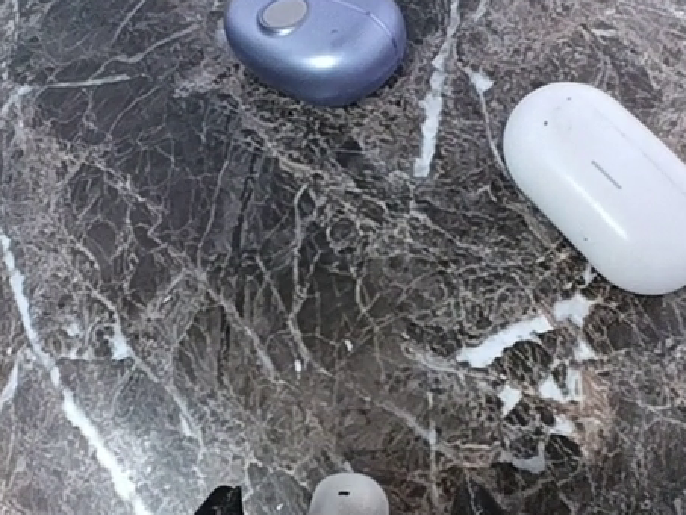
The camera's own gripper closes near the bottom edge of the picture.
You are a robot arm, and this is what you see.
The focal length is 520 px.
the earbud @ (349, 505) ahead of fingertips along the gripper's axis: 0.9 centimeters.
